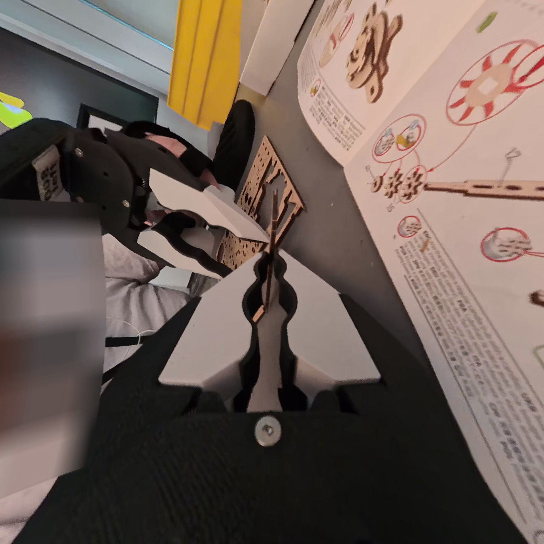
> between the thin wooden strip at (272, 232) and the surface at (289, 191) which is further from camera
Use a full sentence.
As for the thin wooden strip at (272, 232) and the surface at (289, 191), the farther away is the surface at (289, 191).
